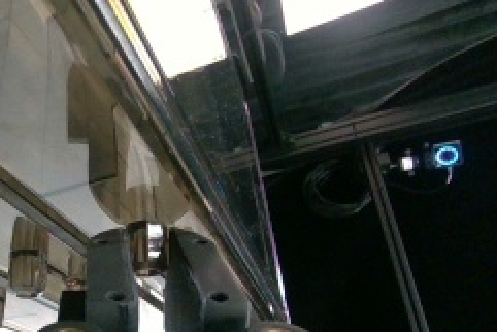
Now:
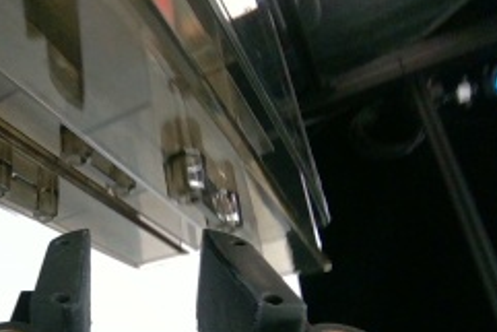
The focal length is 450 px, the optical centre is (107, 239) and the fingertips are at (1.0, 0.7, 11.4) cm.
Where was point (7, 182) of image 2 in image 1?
out of view
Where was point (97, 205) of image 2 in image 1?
[47, 311]
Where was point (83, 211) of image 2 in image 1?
[33, 314]
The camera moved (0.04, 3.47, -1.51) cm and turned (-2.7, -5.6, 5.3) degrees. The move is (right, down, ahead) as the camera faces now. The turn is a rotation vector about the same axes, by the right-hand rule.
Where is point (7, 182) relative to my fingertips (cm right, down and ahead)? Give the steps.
Same point in image 1: out of view, so can't triangulate
Estimated depth ≈ 15.5 cm
Right of the camera = (x − centre x) × depth ÷ focal length = (7 − 107) × 15.5 ÷ 450 = -3.4 cm
Down from the camera = (y − centre y) × depth ÷ focal length = (182 − 239) × 15.5 ÷ 450 = -2.0 cm
Offset = (right, down, depth) − fingertips = (-3.4, -2.0, 15.5) − (1.0, 0.7, 11.4) = (-4.4, -2.7, 4.1) cm
Between the fingers? no
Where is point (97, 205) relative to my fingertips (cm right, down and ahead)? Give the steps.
Same point in image 1: (47, 311)
Lens distortion: small
Corrected for the turn = (47, 311) rotated by (2.7, 5.6, -5.3) degrees = (97, 292)
Parallax in y = 292 − 205 = 87 px
Pixels from centre = 292 − 239 = 53 px
Depth = (focal length × move down − pixels from centre × move ahead) ÷ parallax = (450 × 3.47 − 53 × (-1.51)) ÷ 87 = (1561.5 − (-80.03)) ÷ 87 = 1641.53 ÷ 87 = 18.9 cm
Right of the camera = (x − centre x) × depth ÷ focal length = (97 − 107) × 18.9 ÷ 450 = -0.4 cm
Down from the camera = (y − centre y) × depth ÷ focal length = (205 − 239) × 18.9 ÷ 450 = -1.4 cm
Offset = (right, down, depth) − fingertips = (-0.4, -1.4, 18.9) − (1.0, 0.7, 11.4) = (-1.4, -2.1, 7.5) cm
Between the fingers? no
